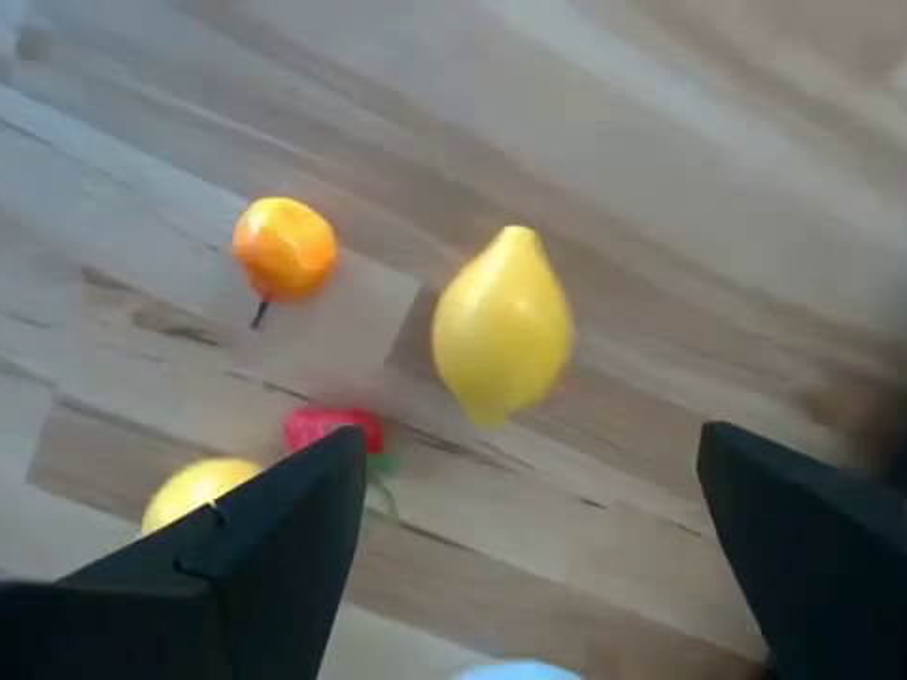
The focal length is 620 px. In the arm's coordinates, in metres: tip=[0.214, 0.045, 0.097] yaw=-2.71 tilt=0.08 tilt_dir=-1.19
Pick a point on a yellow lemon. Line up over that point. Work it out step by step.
Yellow lemon: pixel (501, 320)
Going straight down, the gripper lands at: (524, 336)
Gap right in the picture ≈ -0.007 m
Gap up in the picture ≈ 0.004 m
Picture right, in the arm's axes = (cos(yaw), sin(yaw)) = (cos(-2.71), sin(-2.71)) = (-0.908, -0.418)
Picture up, in the arm's axes = (-sin(yaw), cos(yaw)) = (0.418, -0.908)
Move = gap right × picture right + gap up × picture up = -0.007 × (-0.908, -0.418) + 0.004 × (0.418, -0.908) = (0.008, -0.001) m
Target = tip + move = (0.214, 0.045) + (0.008, -0.001) = (0.222, 0.044) m
Distance to move = √(0.008² + (-0.001)²) = 0.008 m
Already lined up (within 0.02 m)? 0.008 < 0.02, so yes
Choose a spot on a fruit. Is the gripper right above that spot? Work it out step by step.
Fruit: pixel (288, 252)
Going straight down, the gripper lands at: (524, 336)
Gap right in the picture ≈ -0.071 m
Gap up in the picture ≈ 0.023 m
Picture right, in the arm's axes = (cos(yaw), sin(yaw)) = (cos(-2.71), sin(-2.71)) = (-0.908, -0.418)
Picture up, in the arm's axes = (-sin(yaw), cos(yaw)) = (0.418, -0.908)
Move = gap right × picture right + gap up × picture up = -0.071 × (-0.908, -0.418) + 0.023 × (0.418, -0.908) = (0.074, 0.009) m
Target = tip + move = (0.214, 0.045) + (0.074, 0.009) = (0.288, 0.054) m
Distance to move = √(0.074² + 0.009²) = 0.075 m
Lined up (within 0.02 m)? 0.075 ≥ 0.02, so no
